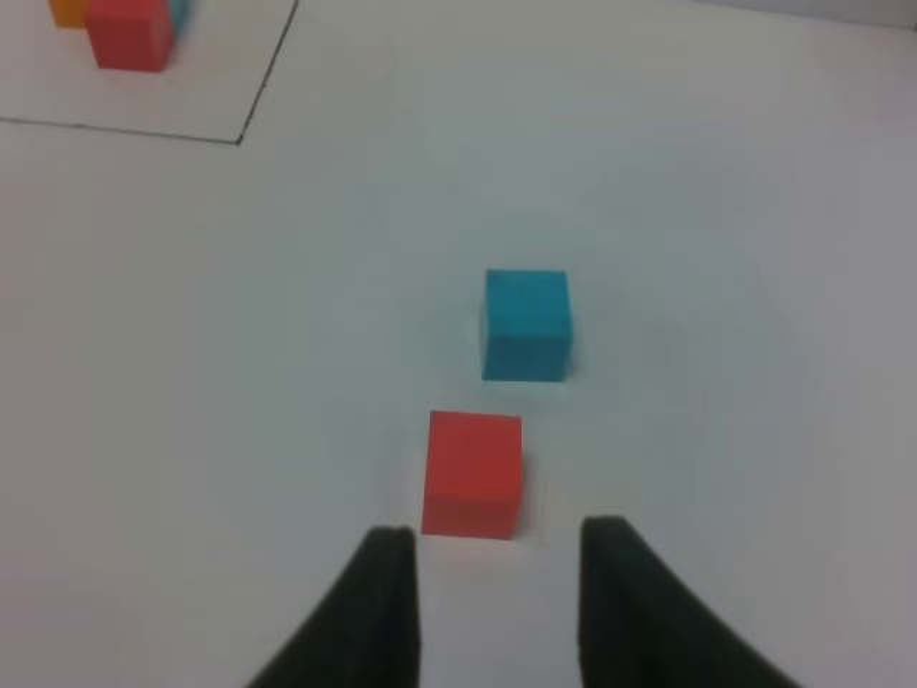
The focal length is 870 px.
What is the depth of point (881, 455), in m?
0.431
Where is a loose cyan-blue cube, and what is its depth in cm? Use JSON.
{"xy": [526, 324], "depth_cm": 41.0}
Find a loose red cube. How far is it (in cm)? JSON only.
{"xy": [473, 475], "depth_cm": 36.2}
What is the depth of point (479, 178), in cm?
53.1
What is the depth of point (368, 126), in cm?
55.1
